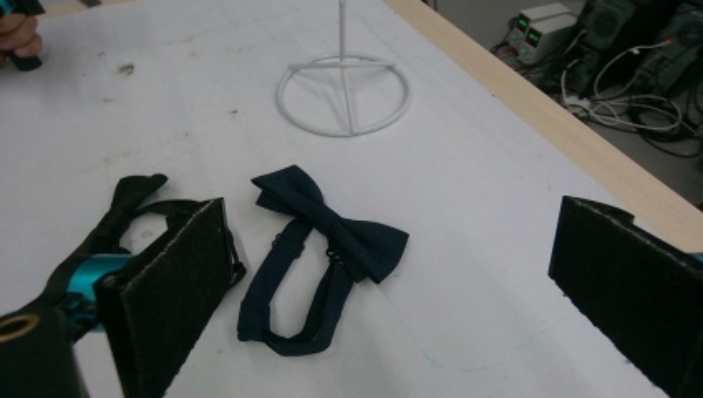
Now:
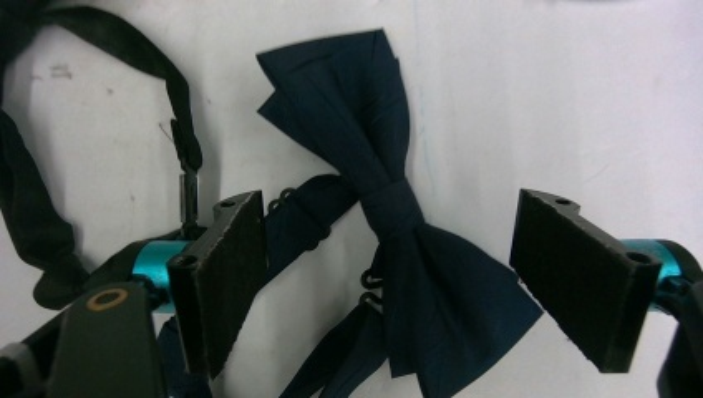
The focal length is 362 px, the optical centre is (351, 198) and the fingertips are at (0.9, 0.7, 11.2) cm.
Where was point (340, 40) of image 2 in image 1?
[280, 171]
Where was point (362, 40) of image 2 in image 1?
[288, 169]
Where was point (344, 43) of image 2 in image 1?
[281, 171]
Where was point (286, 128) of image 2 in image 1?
[270, 206]
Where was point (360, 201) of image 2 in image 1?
[313, 225]
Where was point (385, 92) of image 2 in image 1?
[304, 182]
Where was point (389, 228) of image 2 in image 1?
[328, 227]
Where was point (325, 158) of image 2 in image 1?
[290, 213]
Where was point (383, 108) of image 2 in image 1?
[306, 187]
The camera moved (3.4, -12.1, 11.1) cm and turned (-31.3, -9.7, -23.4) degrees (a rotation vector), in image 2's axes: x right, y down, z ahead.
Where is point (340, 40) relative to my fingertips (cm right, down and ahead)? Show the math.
Match in image 1: (280, 171)
Lens distortion: small
Corrected for the turn = (280, 171) rotated by (31.3, 9.7, 23.4) degrees = (400, -74)
Parallax in y = -74 - 40 = -114 px
Pixels from centre = -74 - 198 = -272 px
Depth = (focal length * move down - pixels from centre * move ahead) / parallax = (362 * (-12.1) - (-272) * 11.1) / (-114) = (-4380.2 - (-3019.2)) / (-114) = -1361 / (-114) = 11.9 cm
Right of the camera = (x - centre x) * depth / focal length = (340 - 351) * 11.9 / 362 = -0.4 cm
Down from the camera = (y - centre y) * depth / focal length = (40 - 198) * 11.9 / 362 = -5.2 cm
From the fingertips = (right, down, depth) - fingertips = (-0.4, -5.2, 11.9) - (0.9, 0.7, 11.2) = (-1.3, -5.9, 0.7) cm
Between the fingers? no
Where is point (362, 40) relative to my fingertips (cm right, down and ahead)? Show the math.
Match in image 1: (288, 169)
Lens distortion: small
Corrected for the turn = (288, 169) rotated by (31.3, 9.7, 23.4) degrees = (410, -73)
Parallax in y = -73 - 40 = -113 px
Pixels from centre = -73 - 198 = -271 px
Depth = (focal length * move down - pixels from centre * move ahead) / parallax = (362 * (-12.1) - (-271) * 11.1) / (-113) = (-4380.2 - (-3008.1)) / (-113) = -1372.1 / (-113) = 12.1 cm
Right of the camera = (x - centre x) * depth / focal length = (362 - 351) * 12.1 / 362 = 0.4 cm
Down from the camera = (y - centre y) * depth / focal length = (40 - 198) * 12.1 / 362 = -5.3 cm
From the fingertips = (right, down, depth) - fingertips = (0.4, -5.3, 12.1) - (0.9, 0.7, 11.2) = (-0.5, -6.0, 0.9) cm
Between the fingers? no
